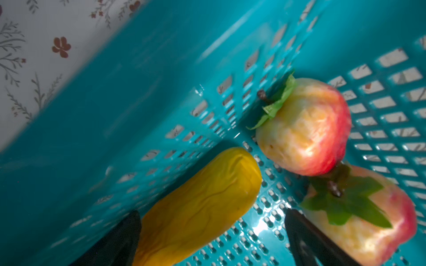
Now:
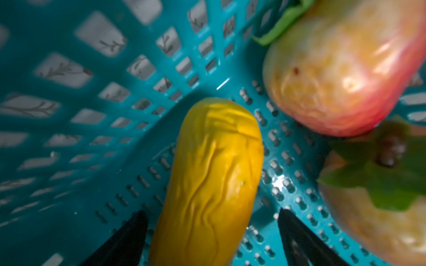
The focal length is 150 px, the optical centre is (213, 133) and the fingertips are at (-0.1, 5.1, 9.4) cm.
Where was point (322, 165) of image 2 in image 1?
[306, 192]
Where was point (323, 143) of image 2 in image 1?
[306, 177]
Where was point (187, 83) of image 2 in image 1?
[218, 136]
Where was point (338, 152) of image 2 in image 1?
[313, 185]
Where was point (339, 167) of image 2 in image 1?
[312, 196]
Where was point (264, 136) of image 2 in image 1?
[262, 173]
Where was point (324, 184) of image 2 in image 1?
[303, 208]
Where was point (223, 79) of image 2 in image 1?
[237, 132]
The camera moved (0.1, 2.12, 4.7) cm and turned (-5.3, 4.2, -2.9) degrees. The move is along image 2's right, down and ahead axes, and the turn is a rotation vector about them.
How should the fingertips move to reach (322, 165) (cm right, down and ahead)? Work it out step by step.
In image 1: (306, 192)
Lens distortion: small
Without the rotation = (306, 192) rotated by (5.3, -4.2, 2.9) degrees = (286, 179)
Parallax in x = 286 - 322 = -36 px
Pixels from centre = 286 - 213 = 73 px
Depth = (focal length × move right - pixels from centre × move ahead) / parallax = (150 × 0.1 - 73 × 4.7) / (-36) = (15 - 343.1) / (-36) = -328.1 / (-36) = 9.1 cm
Right of the camera ≈ 6.7 cm
Down from the camera ≈ 1.8 cm
Offset = (right, down, depth) - fingertips = (6.7, 1.8, 9.1) - (-0.1, 5.1, 9.4) = (6.8, -3.3, -0.3) cm
Between the fingers? no
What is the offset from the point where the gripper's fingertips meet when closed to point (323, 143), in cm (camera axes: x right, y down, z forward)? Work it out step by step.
In image 1: (306, 177)
Lens distortion: small
Without the rotation = (306, 177) rotated by (5.3, -4.2, 2.9) degrees = (288, 165)
Parallax in x = 288 - 323 = -35 px
Pixels from centre = 288 - 213 = 75 px
Depth = (focal length × move right - pixels from centre × move ahead) / parallax = (150 × 0.1 - 75 × 4.7) / (-35) = (15 - 352.5) / (-35) = -337.5 / (-35) = 9.6 cm
Right of the camera = (x - centre x) × depth / focal length = (323 - 213) × 9.6 / 150 = 7.0 cm
Down from the camera = (y - centre y) × depth / focal length = (143 - 133) × 9.6 / 150 = 0.6 cm
Offset = (right, down, depth) - fingertips = (7.0, 0.6, 9.6) - (-0.1, 5.1, 9.4) = (7.1, -4.5, 0.2) cm
Between the fingers? no
